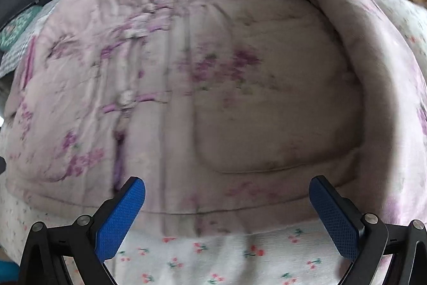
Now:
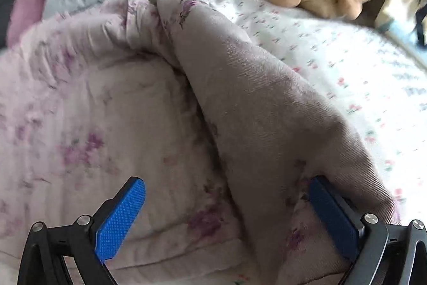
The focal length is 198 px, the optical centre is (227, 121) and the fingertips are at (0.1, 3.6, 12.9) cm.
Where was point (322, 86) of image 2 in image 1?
out of view
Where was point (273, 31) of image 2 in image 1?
[386, 2]
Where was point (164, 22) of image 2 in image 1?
out of view
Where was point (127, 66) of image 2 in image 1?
out of view
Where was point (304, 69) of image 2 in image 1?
[418, 39]
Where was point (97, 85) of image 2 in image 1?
[229, 9]
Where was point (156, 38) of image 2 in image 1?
out of view
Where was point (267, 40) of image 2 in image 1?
[384, 8]
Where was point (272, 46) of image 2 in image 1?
[389, 14]
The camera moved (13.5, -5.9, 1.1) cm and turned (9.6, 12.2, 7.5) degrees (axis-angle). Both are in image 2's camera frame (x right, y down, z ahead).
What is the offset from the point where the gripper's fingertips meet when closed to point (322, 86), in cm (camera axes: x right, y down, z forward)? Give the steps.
Match in image 1: out of view, so can't triangulate
Depth by eye ≈ 22.6 cm
Right of the camera ≈ 12.0 cm
Down from the camera ≈ -4.4 cm
From the fingertips = (right, down, depth) - fingertips = (12.0, -4.4, 22.6) - (0.1, 3.6, 12.9) = (11.9, -8.0, 9.7) cm
Between the fingers? no
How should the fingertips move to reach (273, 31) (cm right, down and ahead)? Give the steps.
Match in image 1: (386, 2)
Lens distortion: too large to triangulate
Depth by eye ≈ 30.2 cm
Right of the camera ≈ 7.7 cm
Down from the camera ≈ -15.1 cm
From the fingertips = (right, down, depth) - fingertips = (7.7, -15.1, 30.2) - (0.1, 3.6, 12.9) = (7.6, -18.7, 17.3) cm
Between the fingers? no
